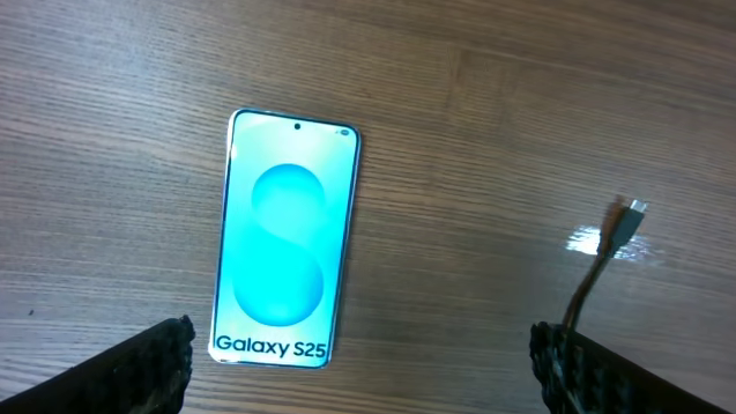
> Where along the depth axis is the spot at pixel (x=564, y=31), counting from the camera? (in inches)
8.8 inches
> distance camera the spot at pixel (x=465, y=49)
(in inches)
8.6 inches
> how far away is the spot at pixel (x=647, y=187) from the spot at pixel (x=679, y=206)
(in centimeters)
3.0 centimeters
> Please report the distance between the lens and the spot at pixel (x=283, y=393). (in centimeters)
23.3 centimeters
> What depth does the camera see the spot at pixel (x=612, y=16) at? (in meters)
0.227 meters
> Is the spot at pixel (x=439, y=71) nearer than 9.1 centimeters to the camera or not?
No
